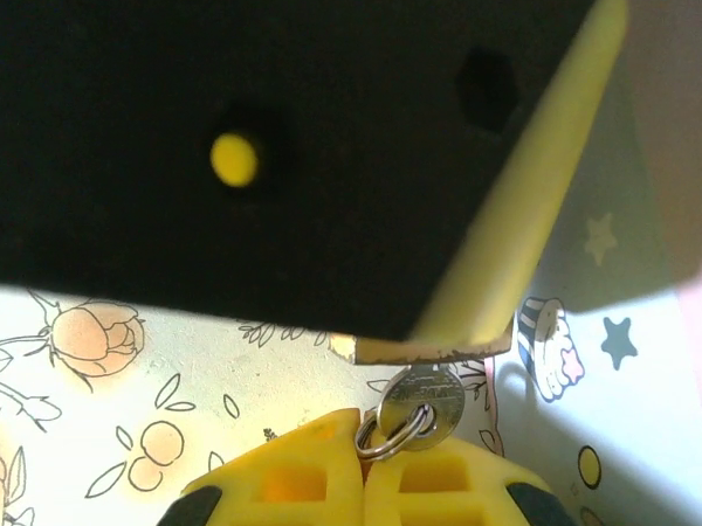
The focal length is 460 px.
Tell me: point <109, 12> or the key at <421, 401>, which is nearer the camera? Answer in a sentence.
When point <109, 12> and the key at <421, 401> are compared by distance to the camera, the closer is point <109, 12>.

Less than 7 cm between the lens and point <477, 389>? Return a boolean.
False

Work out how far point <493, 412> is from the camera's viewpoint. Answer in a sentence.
The distance from the camera to point <493, 412> is 9.9 cm.

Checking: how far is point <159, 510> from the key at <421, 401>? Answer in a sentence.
The real-world distance between point <159, 510> and the key at <421, 401> is approximately 5.9 cm.

